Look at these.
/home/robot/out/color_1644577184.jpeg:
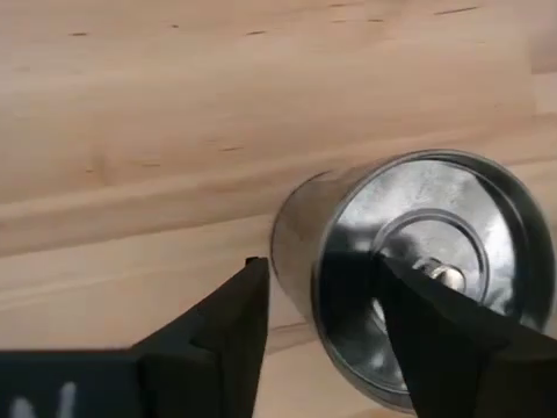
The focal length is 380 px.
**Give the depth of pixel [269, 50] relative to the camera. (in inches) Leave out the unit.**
7.2

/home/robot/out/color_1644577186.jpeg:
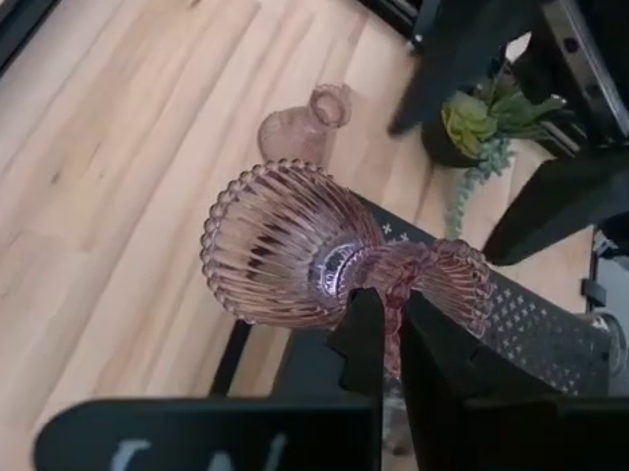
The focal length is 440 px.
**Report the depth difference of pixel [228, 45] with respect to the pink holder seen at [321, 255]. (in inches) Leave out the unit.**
11.7

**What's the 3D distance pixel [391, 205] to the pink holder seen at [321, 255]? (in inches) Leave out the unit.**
14.2

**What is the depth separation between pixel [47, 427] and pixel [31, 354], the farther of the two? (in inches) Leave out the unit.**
11.2

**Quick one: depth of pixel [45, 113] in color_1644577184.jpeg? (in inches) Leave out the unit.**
6.7

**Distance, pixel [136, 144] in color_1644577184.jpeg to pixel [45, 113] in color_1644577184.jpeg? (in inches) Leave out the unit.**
1.6

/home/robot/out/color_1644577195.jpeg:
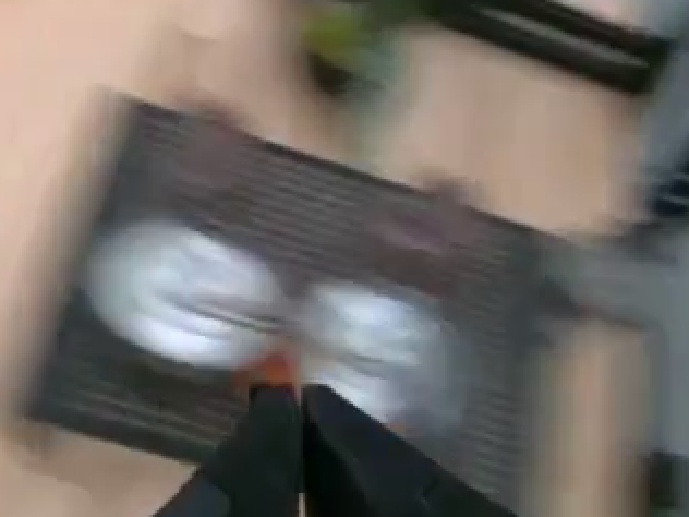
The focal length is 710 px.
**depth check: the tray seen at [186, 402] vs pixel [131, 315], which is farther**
tray seen at [186, 402]

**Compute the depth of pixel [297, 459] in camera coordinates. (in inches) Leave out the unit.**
3.1

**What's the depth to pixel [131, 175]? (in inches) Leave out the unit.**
16.9

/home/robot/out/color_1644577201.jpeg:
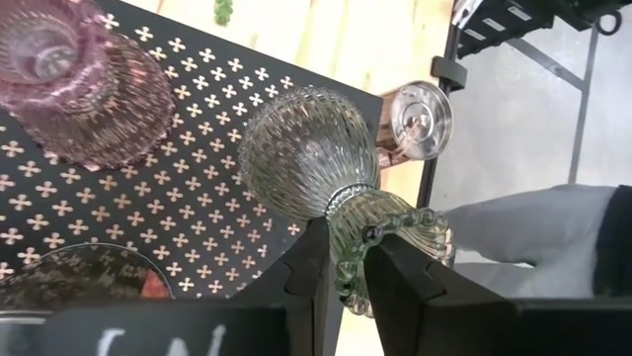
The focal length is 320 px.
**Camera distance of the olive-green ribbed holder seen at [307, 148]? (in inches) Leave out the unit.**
4.8

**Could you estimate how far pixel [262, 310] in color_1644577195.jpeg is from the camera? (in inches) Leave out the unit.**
12.9

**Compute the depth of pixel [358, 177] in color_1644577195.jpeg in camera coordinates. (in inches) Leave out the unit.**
19.1

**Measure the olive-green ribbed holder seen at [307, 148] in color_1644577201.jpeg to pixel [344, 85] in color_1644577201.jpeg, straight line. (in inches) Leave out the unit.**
4.3

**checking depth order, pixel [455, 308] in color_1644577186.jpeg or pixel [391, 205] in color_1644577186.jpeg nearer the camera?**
pixel [455, 308] in color_1644577186.jpeg

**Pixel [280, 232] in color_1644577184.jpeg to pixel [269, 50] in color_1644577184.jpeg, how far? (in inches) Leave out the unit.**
3.5

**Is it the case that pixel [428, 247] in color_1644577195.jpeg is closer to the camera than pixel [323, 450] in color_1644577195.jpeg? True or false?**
False

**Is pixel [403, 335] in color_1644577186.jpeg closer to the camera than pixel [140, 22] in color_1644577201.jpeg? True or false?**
True

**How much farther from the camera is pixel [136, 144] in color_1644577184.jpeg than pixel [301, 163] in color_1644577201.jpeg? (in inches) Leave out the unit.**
2.1

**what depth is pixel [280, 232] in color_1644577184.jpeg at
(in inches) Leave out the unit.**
6.8

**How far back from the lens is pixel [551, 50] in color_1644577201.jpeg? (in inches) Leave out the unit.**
72.4

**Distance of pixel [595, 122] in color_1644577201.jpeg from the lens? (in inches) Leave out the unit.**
79.7

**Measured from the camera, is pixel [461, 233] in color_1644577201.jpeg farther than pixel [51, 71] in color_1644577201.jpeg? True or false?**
True

